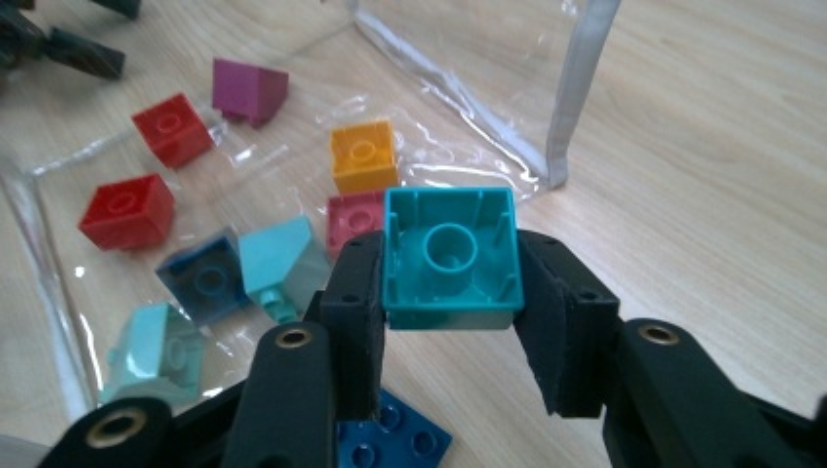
Is the orange block @ (359, 141) too wide relative to a 0.05 m gripper opening?
Answer:
Nope.
To place the teal block @ (451, 281) at the pink block @ (248, 84), which direction across the image would it travel, left or right?
Answer:
Left.
quick depth q: does the teal block @ (451, 281) need to go farther from the cam or closer to the cam to get to the orange block @ (359, 141)?
Answer:
Farther.
In this photo, which way must the pink block @ (248, 84) travel vertically to reach the teal block @ (451, 281): up or down?
Answer:
Down.
Toward the teal block @ (451, 281), does the orange block @ (359, 141) need to move up or down in the image?
Answer:
Down.
would the pink block @ (248, 84) travel farther from the camera or closer to it on its way to the teal block @ (451, 281)?
Answer:
Closer.
